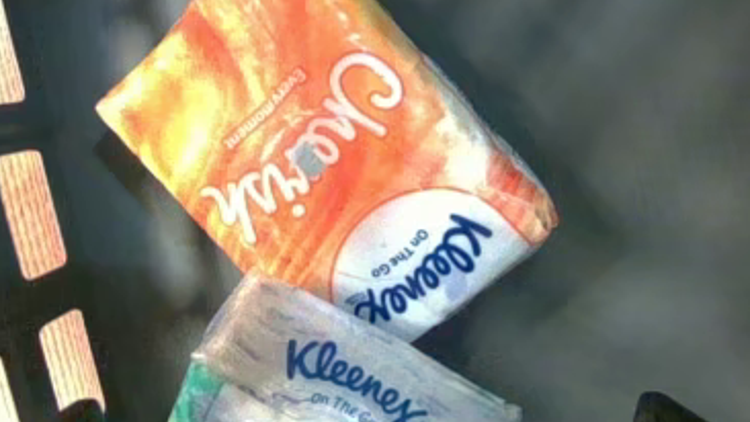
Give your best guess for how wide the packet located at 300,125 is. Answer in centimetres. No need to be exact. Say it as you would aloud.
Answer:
five centimetres
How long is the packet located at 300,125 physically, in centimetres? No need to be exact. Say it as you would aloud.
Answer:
seven centimetres
